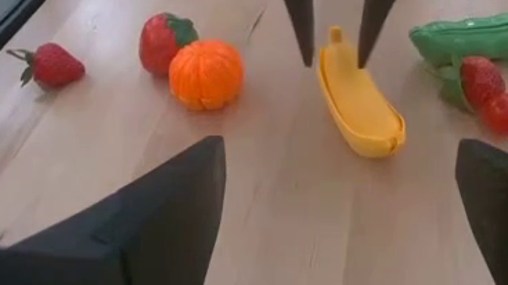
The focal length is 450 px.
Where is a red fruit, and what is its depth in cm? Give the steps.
Pixel: (166, 33)
Opposite edges: (143, 64), (182, 18)
Size in pixels = √((182 - 143)² + (64 - 18)²) = 60 px
Actual size ≈ 4.6 cm
Depth = focal length × actual size / size in pixels = 450 × 4.6 / 60 = 34.5 cm
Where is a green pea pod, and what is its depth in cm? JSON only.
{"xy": [499, 36], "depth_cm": 30.4}
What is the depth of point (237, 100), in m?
0.327
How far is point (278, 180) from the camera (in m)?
0.277
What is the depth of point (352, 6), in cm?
38.7
